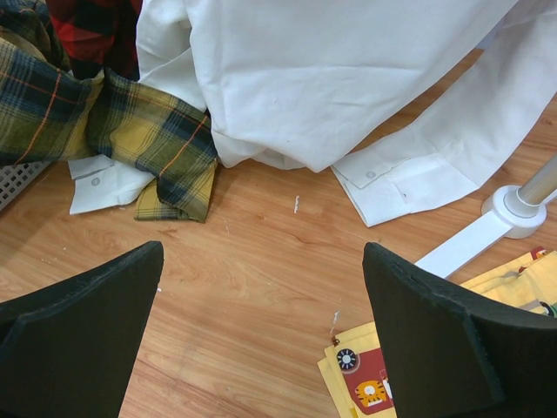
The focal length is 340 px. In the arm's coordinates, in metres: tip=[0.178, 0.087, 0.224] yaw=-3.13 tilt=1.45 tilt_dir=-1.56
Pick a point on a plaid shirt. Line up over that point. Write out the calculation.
Plaid shirt: at (57, 117)
Going straight down, the gripper lands at: (276, 349)
Gap right in the picture ≈ -0.230 m
Gap up in the picture ≈ 0.210 m
Picture right, in the arm's axes = (cos(yaw), sin(yaw)) = (cos(-3.13), sin(-3.13)) = (-1.000, -0.012)
Picture up, in the arm's axes = (-sin(yaw), cos(yaw)) = (0.012, -1.000)
Move = gap right × picture right + gap up × picture up = -0.230 × (-1.000, -0.012) + 0.210 × (0.012, -1.000) = (0.233, -0.207) m
New position = tip + move = (0.178, 0.087) + (0.233, -0.207) = (0.411, -0.120) m
Distance to move = √(0.233² + (-0.207)²) = 0.312 m
Lined up before the move (within 0.02 m)? 0.312 ≥ 0.02, so no
